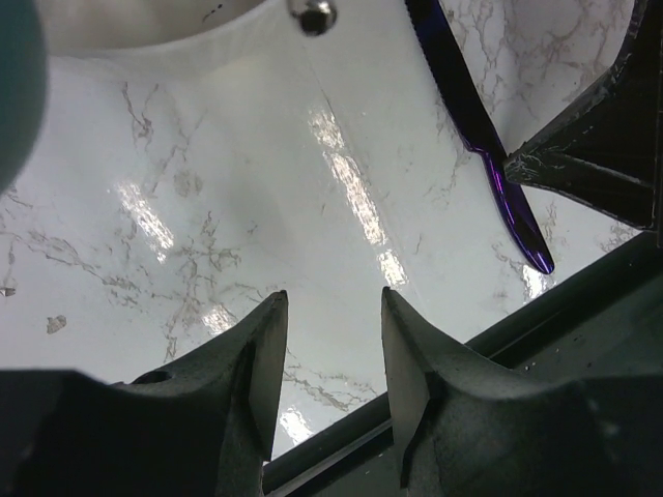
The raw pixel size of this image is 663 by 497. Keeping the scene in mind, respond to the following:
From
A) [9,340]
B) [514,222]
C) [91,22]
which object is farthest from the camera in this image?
[514,222]

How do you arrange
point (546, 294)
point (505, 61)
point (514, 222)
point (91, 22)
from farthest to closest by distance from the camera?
point (546, 294) > point (514, 222) > point (505, 61) > point (91, 22)

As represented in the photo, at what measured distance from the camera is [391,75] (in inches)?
8.05

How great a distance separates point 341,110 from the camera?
20.3cm

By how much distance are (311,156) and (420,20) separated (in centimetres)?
8.6

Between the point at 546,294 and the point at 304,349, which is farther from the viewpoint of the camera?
the point at 546,294

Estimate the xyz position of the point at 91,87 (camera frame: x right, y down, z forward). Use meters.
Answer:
(-0.105, -0.070, 0.172)

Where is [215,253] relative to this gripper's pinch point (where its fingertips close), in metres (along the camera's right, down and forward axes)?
(-0.060, -0.017, 0.056)

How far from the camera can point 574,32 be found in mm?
225

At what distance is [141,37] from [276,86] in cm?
6.0

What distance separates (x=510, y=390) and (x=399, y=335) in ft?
0.145

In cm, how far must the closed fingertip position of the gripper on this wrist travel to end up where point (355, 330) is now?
9.6

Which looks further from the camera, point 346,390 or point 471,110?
point 346,390

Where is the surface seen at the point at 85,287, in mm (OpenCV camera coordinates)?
(-121, 18, 193)

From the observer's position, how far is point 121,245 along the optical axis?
0.193 metres

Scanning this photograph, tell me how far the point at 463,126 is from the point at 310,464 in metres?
0.226

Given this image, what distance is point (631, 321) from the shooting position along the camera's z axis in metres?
0.298

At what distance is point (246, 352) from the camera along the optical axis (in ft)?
0.292

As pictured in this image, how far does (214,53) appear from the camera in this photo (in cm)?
18.1

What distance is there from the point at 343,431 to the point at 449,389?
21.4cm

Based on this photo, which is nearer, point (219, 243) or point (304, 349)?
point (219, 243)

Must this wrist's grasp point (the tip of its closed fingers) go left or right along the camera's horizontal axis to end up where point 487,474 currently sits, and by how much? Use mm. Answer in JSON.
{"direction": "right", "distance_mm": 22}

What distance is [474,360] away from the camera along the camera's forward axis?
0.283 ft

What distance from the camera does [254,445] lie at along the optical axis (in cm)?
8.9

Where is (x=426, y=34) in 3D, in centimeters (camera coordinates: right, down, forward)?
(4.4, -10.8, 20.2)

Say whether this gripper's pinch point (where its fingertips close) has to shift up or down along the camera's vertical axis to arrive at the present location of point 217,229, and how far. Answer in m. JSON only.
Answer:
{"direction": "up", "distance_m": 0.029}

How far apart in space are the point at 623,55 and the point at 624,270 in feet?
0.689
